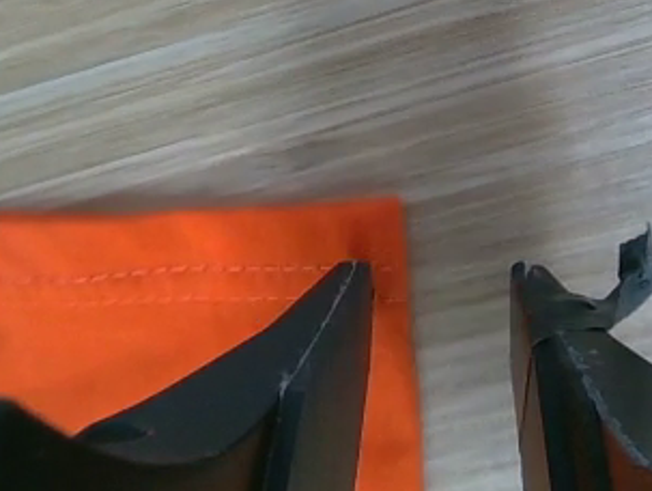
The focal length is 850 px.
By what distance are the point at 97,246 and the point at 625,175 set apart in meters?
0.098

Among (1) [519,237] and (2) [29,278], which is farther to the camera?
(2) [29,278]

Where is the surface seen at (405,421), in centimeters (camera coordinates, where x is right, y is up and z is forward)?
(1.6, -3.3, 16.4)

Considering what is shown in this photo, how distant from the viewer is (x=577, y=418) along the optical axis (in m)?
0.083

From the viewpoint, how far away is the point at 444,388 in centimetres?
16.1

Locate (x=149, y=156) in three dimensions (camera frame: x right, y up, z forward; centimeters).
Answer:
(-3.1, 1.6, 15.9)

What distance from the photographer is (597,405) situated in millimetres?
84

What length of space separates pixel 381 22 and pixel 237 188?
0.132ft

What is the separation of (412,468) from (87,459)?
0.129 m

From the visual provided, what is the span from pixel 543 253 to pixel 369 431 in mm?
49

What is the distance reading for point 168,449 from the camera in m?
0.071

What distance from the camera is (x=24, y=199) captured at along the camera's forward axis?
167mm

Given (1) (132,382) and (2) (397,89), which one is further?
(1) (132,382)

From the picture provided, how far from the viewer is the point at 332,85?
0.482ft

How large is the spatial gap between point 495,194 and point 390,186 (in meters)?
0.019

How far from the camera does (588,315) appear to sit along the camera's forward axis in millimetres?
116

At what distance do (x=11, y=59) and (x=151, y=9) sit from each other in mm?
28

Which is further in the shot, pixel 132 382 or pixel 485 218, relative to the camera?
pixel 132 382

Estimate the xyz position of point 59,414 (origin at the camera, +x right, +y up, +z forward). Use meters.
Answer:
(-0.052, -0.033, 0.178)

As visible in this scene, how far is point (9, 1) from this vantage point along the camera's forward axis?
0.508 feet

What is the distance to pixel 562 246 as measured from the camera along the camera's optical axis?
0.147 m
